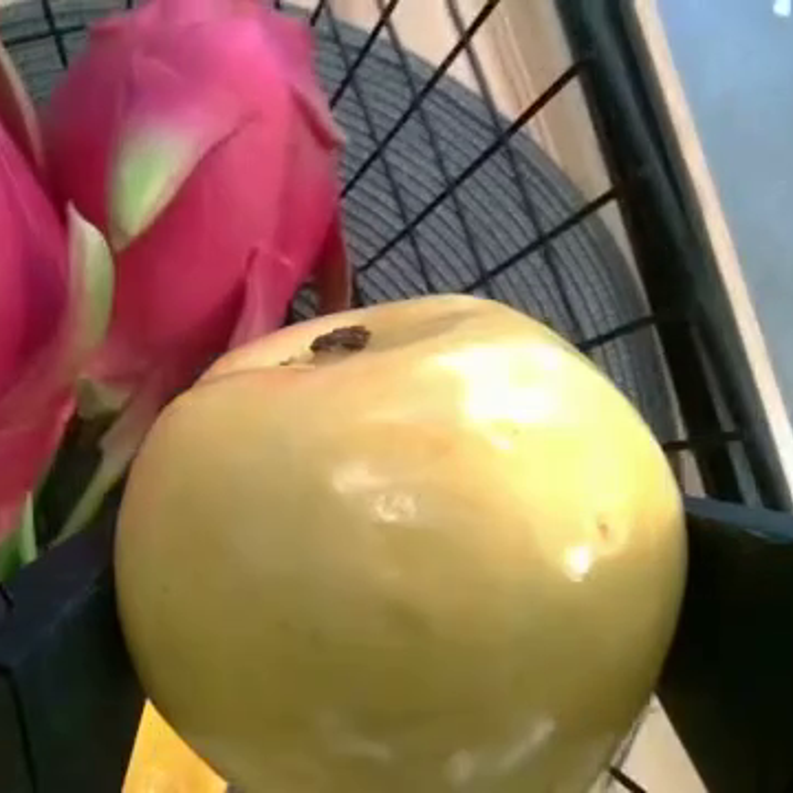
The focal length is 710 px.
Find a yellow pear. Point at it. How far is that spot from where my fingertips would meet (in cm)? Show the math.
Where the fingertips would meet: at (380, 520), depth ≈ 10.9 cm
Yellow pear: at (397, 553), depth ≈ 6.4 cm
Ahead = object depth - fingertip depth = 6.4 - 10.9 = -4.5 cm
Right of the fingertips ≈ -0.3 cm
Down from the fingertips ≈ -0.5 cm
Straight-line distance = sqrt(ahead^2 + right^2 + down^2) = sqrt((-4.5)^2 + (-0.3)^2 + (-0.5)^2) = 4.5 cm
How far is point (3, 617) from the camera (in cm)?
6.5
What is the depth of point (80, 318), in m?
0.141
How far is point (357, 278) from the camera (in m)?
0.272
